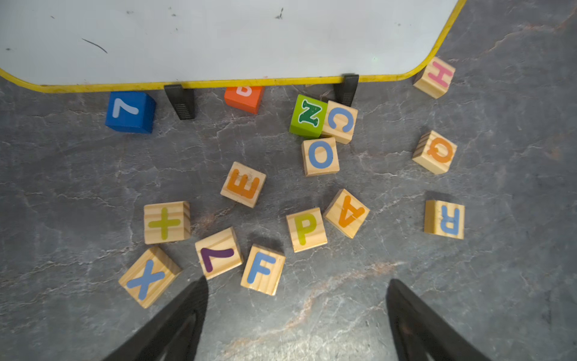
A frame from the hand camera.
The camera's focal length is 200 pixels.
### Moving rightward in the image from the block seen at (153,272), is the gripper heading toward or away from the orange cube seen at (243,98)?
Toward

### If I want to set a napkin beside the orange cube seen at (243,98) on the side away from the block seen at (153,272), which side of the orange cube seen at (243,98) is that in the image, left or right?
Right

### In top-left-origin pixel coordinates, is the y of the plus-sign cube seen at (167,217) minus the y of the orange cube seen at (243,98) negative or positive?
Positive

### With columns numbered from the left edge, is the column shift that would bring the plus-sign cube seen at (167,217) to the centre positive or negative?
Positive

